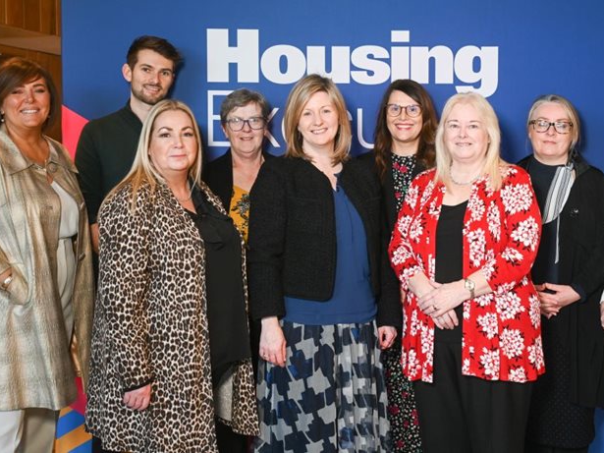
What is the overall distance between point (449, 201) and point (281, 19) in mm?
1463

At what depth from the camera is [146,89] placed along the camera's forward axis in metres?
3.52

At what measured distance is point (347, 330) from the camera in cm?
279

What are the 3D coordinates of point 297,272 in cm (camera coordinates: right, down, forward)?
(-2, 17, 281)

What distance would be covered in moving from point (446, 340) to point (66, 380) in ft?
4.78

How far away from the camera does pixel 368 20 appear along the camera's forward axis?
364cm

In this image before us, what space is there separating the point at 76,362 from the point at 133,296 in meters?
0.74

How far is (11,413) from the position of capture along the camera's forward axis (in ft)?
9.57

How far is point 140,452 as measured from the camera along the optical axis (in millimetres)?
2622

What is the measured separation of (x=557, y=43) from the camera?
140 inches

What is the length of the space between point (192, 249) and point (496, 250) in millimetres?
1032

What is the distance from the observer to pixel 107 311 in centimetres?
255

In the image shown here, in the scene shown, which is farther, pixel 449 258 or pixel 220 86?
pixel 220 86

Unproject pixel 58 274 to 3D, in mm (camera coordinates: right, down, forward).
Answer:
(-939, 186, 3027)

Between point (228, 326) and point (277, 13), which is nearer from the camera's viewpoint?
point (228, 326)

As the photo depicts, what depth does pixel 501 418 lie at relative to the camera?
262 centimetres

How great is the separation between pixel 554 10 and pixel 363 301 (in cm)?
176

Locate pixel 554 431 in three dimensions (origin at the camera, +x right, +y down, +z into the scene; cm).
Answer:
(104, 84, 314)

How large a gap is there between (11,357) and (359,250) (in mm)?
1331

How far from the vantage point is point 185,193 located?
9.19ft

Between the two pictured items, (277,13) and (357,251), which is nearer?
(357,251)
